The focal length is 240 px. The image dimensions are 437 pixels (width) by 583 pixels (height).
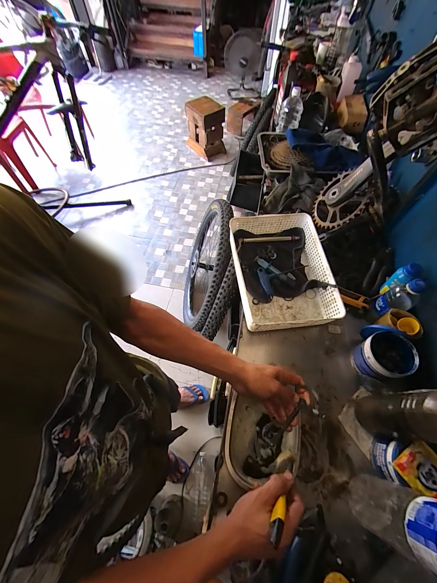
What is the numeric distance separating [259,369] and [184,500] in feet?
3.588

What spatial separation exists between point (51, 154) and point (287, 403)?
2852mm

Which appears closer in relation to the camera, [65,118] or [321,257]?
[321,257]

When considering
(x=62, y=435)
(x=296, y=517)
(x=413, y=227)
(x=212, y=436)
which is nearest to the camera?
(x=62, y=435)

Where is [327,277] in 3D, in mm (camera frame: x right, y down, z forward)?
(294, -37, 637)

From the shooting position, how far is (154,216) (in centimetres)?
199.7

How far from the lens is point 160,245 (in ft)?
6.086

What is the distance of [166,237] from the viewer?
6.242 ft

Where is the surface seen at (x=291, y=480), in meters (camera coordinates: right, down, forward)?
(0.118, 0.306, 0.383)

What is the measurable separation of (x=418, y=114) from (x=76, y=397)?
1.891ft

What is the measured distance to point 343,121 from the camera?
1070 millimetres

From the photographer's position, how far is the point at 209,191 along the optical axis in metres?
2.141

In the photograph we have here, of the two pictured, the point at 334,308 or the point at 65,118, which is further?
the point at 65,118

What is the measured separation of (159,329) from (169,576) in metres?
0.325

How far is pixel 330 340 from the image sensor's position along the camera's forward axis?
63.5 centimetres

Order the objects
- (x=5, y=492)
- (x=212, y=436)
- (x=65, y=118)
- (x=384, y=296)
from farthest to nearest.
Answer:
(x=65, y=118) → (x=212, y=436) → (x=384, y=296) → (x=5, y=492)

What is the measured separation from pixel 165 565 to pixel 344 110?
156.1 centimetres

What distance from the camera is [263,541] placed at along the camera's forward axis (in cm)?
32.6

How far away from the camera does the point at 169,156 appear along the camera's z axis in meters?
2.352

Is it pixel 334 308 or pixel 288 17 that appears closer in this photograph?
pixel 334 308

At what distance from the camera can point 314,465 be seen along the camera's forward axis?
50.7 centimetres

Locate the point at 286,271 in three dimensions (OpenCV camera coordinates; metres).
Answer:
(0.194, -0.057, 0.678)

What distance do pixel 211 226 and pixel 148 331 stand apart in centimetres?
110.5
